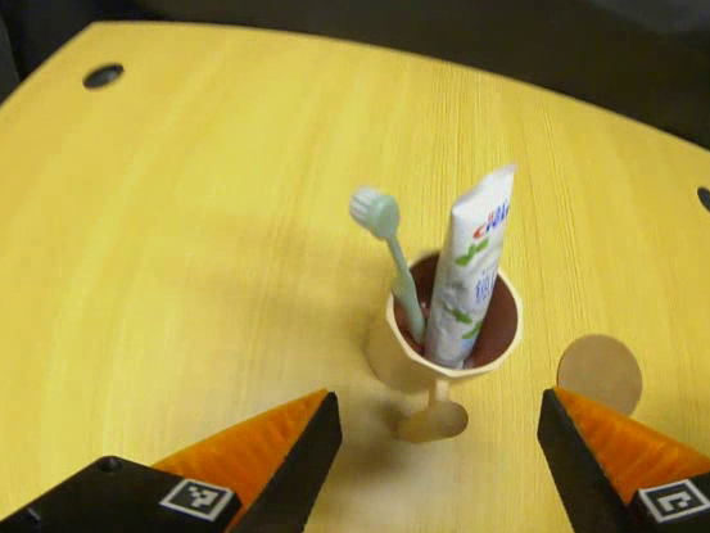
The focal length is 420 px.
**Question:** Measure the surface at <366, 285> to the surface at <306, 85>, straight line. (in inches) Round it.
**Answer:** Just about 10 inches.

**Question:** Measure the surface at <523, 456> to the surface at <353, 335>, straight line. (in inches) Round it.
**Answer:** Just about 6 inches.

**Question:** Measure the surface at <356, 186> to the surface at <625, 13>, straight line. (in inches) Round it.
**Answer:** Just about 15 inches.

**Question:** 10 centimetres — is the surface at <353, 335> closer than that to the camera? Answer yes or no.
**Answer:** No.

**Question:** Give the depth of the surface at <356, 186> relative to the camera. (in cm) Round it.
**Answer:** The camera is 33 centimetres from the surface at <356, 186>.

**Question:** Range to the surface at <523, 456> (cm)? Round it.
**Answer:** It's roughly 24 centimetres from the lens.

